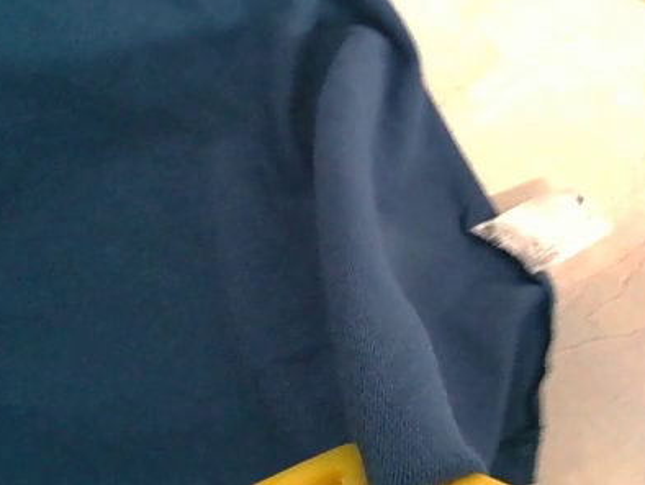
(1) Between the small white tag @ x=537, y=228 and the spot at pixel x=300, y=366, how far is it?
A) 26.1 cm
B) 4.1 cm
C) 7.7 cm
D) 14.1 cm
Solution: D
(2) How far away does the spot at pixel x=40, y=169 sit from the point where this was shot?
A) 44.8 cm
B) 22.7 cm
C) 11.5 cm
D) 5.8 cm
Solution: B
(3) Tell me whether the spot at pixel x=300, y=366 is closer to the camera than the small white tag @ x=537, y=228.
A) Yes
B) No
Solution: A
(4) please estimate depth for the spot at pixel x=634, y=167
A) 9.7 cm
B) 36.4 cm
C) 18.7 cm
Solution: B
